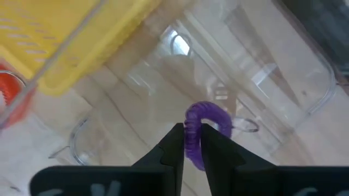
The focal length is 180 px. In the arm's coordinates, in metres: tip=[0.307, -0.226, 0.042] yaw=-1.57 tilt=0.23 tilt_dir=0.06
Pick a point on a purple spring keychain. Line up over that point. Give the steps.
Purple spring keychain: at (193, 127)
Spot straight below the gripper: (192, 129)
Error right in the image ≈ 0.001 m
Error up in the image ≈ 0.002 m
Image right, in the arm's axes = (cos(yaw), sin(yaw)) = (cos(-1.57), sin(-1.57)) = (0.001, -1.000)
Image up, in the arm's axes = (-sin(yaw), cos(yaw)) = (1.000, 0.001)
Move = error right × image right + error up × image up = 0.001 × (0.001, -1.000) + 0.002 × (1.000, 0.001) = (0.002, -0.001) m
Goal = tip + move = (0.307, -0.226) + (0.002, -0.001) = (0.309, -0.227) m
Length of the move = √(0.002² + (-0.001)²) = 0.002 m
Lined up already (within 0.02 m)? 0.002 < 0.02, so yes
